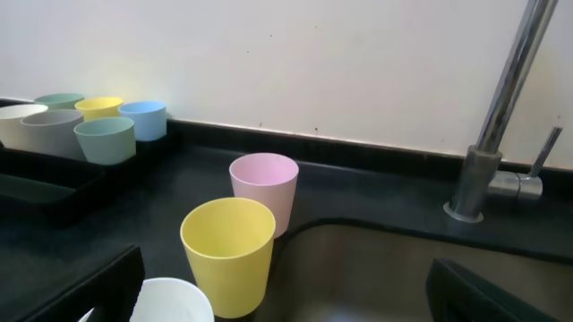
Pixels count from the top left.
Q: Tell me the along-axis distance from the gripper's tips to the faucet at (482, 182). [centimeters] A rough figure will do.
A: 23 centimeters.
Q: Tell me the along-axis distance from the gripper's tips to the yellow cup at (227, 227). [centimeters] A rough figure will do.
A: 14 centimeters.
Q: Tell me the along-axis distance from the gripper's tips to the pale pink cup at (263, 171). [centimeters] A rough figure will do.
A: 24 centimeters.
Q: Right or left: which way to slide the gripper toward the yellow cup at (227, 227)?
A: Left.
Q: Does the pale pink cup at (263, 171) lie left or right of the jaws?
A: Left.
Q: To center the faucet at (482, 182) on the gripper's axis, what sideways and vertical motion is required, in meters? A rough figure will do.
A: 0.23 meters to the right, 0.11 meters down.
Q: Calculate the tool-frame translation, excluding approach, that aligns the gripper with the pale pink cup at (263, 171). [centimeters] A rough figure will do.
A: 3 centimeters to the left, 10 centimeters down.
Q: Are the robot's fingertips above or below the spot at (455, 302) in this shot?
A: Above.
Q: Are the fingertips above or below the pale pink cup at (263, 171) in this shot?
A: Below.
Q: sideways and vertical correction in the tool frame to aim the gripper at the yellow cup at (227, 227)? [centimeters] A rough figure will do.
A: 6 centimeters to the left, 10 centimeters down.
